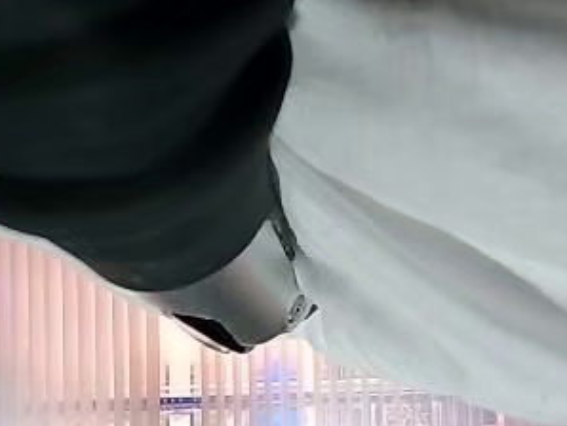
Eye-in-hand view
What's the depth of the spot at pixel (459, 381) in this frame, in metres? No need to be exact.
0.15

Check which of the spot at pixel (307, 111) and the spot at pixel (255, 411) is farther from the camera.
spot at pixel (255, 411)

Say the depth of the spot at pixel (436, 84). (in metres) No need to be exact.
0.10

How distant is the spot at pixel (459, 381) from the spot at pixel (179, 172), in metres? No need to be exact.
0.10

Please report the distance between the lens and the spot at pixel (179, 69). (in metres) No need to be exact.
0.09

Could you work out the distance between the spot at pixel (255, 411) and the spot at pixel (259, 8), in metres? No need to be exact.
1.56

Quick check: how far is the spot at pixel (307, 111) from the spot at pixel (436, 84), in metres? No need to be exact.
0.03

